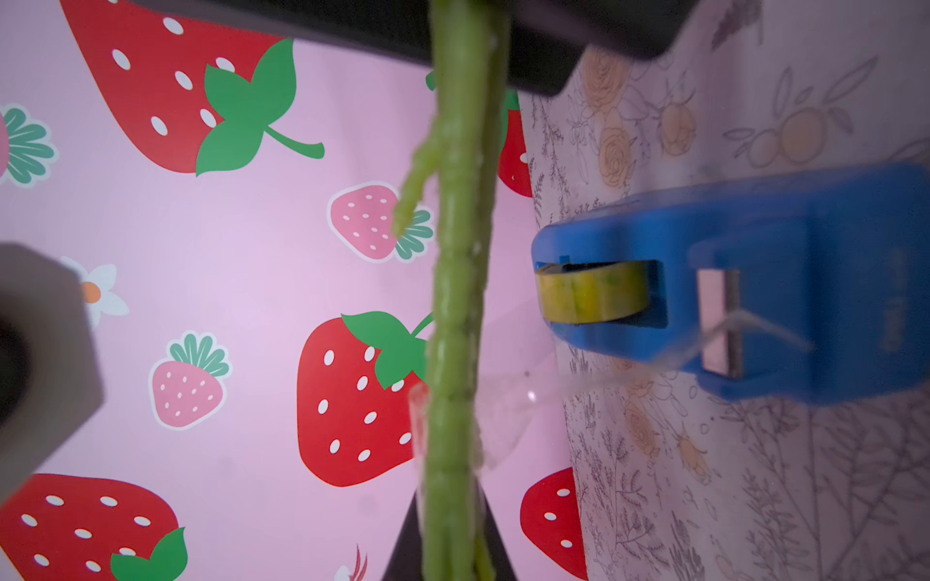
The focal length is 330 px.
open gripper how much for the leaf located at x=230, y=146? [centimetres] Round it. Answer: 5cm.
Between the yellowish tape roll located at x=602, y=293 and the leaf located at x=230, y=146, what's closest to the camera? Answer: The yellowish tape roll.
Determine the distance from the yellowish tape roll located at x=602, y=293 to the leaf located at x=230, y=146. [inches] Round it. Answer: 12in.
